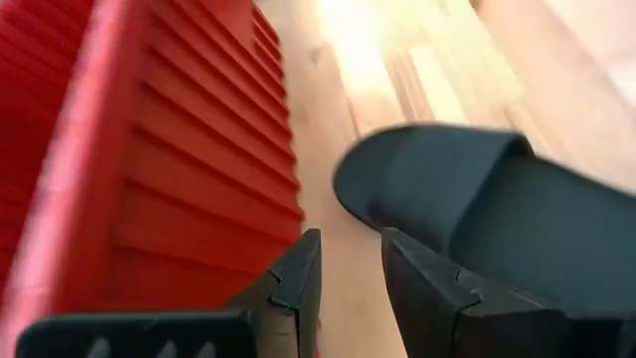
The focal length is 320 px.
what is distance of point (551, 17) to the camera
A. 25.8 centimeters
B. 11.8 centimeters
A
Estimate depth: point (261, 94).
A. 176.2 centimeters
B. 29.9 centimeters
C. 54.1 centimeters
D. 97.6 centimeters
B
Camera-to-point (118, 251) range?
A. 33.1 centimeters
B. 20.4 centimeters
C. 12.6 centimeters
D. 53.8 centimeters
C
What is the true 3D distance from point (589, 19) to point (371, 53)?
A. 10.4 centimeters
B. 18.0 centimeters
B
Depth to point (451, 83), please.
A. 28.0 centimeters
B. 14.4 centimeters
A
